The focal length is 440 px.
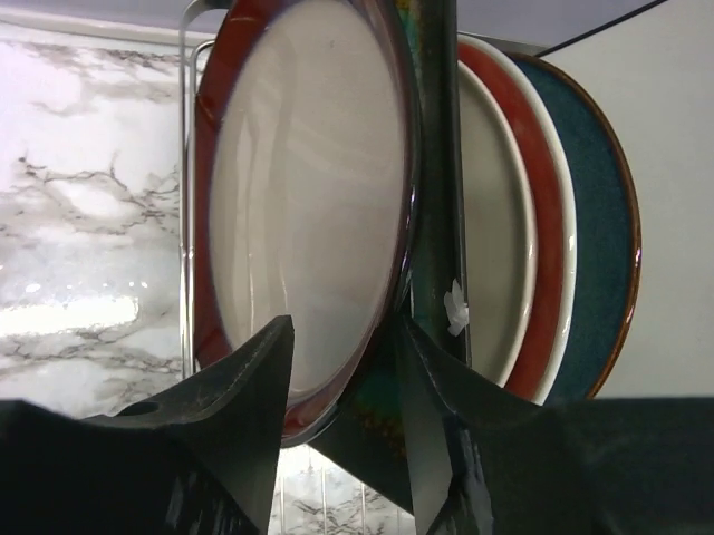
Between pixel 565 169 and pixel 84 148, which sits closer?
pixel 565 169

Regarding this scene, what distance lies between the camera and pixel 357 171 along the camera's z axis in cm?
14.4

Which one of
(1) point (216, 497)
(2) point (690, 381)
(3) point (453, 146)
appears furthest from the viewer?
(2) point (690, 381)

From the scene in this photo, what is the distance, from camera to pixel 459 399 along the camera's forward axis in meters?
0.078

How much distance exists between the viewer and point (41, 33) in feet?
0.960

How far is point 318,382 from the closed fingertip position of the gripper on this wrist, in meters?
0.024

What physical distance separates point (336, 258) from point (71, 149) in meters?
0.247

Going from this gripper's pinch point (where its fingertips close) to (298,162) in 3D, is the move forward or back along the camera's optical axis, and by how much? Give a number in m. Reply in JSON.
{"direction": "forward", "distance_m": 0.028}

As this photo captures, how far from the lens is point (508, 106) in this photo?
156 mm

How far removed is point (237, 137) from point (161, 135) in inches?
4.84

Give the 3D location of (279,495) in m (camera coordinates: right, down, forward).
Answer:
(-0.061, 0.170, 0.328)

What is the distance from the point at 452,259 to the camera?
0.118 meters

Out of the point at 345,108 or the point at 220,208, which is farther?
the point at 220,208

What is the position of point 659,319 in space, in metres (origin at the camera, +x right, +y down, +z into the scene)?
(0.148, 0.024, 0.214)

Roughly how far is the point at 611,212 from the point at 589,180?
15 millimetres

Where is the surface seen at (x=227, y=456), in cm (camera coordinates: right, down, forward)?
(-2.3, 3.2, 7.6)

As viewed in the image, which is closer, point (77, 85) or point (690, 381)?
point (690, 381)

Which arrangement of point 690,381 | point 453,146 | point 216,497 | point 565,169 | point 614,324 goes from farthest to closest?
1. point 690,381
2. point 614,324
3. point 565,169
4. point 453,146
5. point 216,497

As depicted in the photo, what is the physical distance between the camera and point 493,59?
0.161 meters

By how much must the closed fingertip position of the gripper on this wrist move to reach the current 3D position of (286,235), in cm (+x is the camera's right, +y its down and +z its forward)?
(-2.5, -3.4, 3.8)

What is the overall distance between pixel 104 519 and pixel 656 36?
0.865 ft

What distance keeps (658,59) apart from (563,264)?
135 millimetres

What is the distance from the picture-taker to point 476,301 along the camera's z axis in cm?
17.1

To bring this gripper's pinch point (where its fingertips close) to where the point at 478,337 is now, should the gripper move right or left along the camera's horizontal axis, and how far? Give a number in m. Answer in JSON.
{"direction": "right", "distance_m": 0.052}

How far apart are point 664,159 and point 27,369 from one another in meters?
0.387

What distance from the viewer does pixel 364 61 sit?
139 mm

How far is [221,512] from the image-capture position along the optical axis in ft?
0.241
